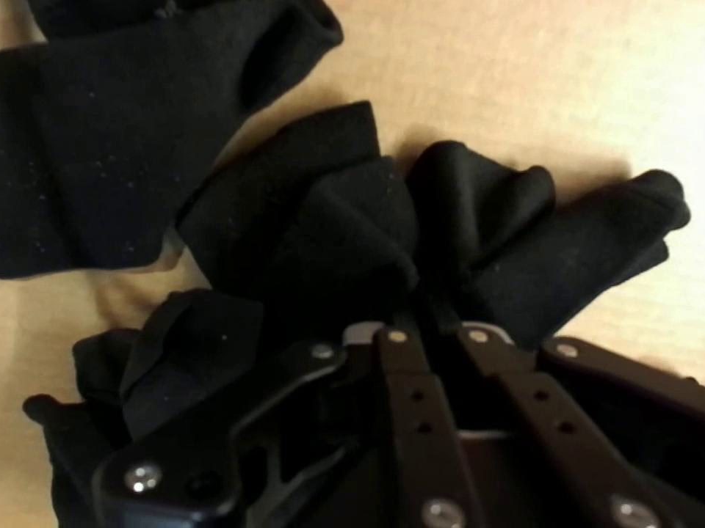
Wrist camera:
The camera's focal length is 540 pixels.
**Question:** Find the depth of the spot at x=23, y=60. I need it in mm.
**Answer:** 155 millimetres

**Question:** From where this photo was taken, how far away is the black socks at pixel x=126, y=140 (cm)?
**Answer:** 16.1 centimetres

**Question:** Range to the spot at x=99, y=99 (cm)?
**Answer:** 15.5 centimetres

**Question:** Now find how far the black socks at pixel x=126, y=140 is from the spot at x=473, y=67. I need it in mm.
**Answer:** 114 millimetres

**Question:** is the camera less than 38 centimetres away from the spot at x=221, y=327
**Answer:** yep

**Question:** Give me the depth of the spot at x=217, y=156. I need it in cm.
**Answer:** 17.6 centimetres

